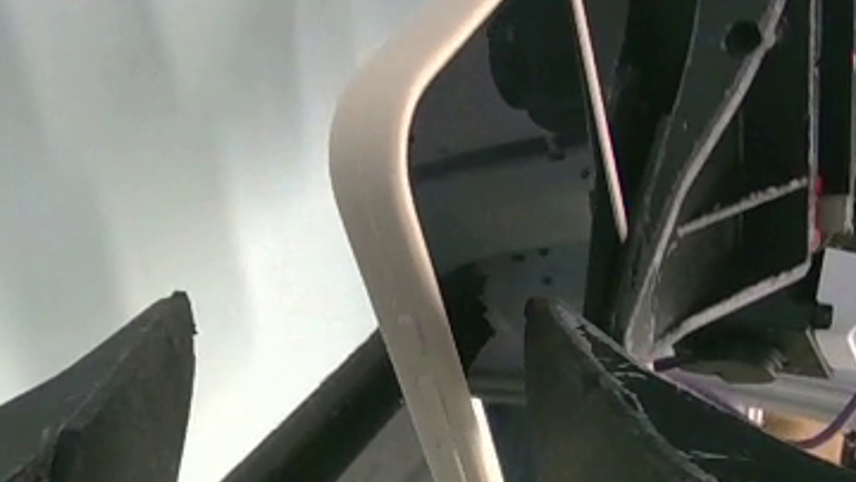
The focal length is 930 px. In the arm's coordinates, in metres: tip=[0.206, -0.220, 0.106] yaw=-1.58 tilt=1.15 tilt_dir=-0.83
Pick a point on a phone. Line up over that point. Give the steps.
Phone: pixel (470, 141)
Where the gripper would land: (354, 318)
Error right in the picture ≈ 0.013 m
Error up in the picture ≈ 0.028 m
Picture right, in the arm's axes = (cos(yaw), sin(yaw)) = (cos(-1.58), sin(-1.58)) = (-0.009, -1.000)
Picture up, in the arm's axes = (-sin(yaw), cos(yaw)) = (1.000, -0.009)
Move = error right · picture right + error up · picture up = 0.013 · (-0.009, -1.000) + 0.028 · (1.000, -0.009) = (0.028, -0.013) m
New position = tip + move = (0.206, -0.220) + (0.028, -0.013) = (0.234, -0.233) m
Length of the move = √(0.028² + (-0.013)²) = 0.031 m
Lined up before the move (within 0.02 m)? 0.031 ≥ 0.02, so no
